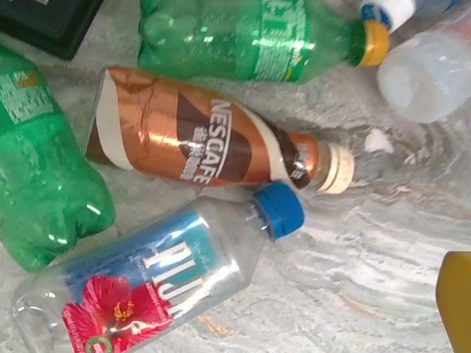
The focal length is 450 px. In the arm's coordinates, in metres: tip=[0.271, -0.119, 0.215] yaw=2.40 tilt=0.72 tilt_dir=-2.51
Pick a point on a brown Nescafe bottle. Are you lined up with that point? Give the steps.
Brown Nescafe bottle: at (200, 139)
Spot straight below the gripper: (165, 248)
Error right in the image ≈ 0.017 m
Error up in the image ≈ 0.057 m
Image right, in the arm's axes = (cos(yaw), sin(yaw)) = (cos(2.40), sin(2.40)) = (-0.737, 0.675)
Image up, in the arm's axes = (-sin(yaw), cos(yaw)) = (-0.675, -0.737)
Move = error right × image right + error up × image up = 0.017 × (-0.737, 0.675) + 0.057 × (-0.675, -0.737) = (-0.051, -0.031) m
Target = tip + move = (0.271, -0.119) + (-0.051, -0.031) = (0.220, -0.150) m
Length of the move = √((-0.051)² + (-0.031)²) = 0.060 m
Lined up (within 0.02 m)? 0.060 ≥ 0.02, so no
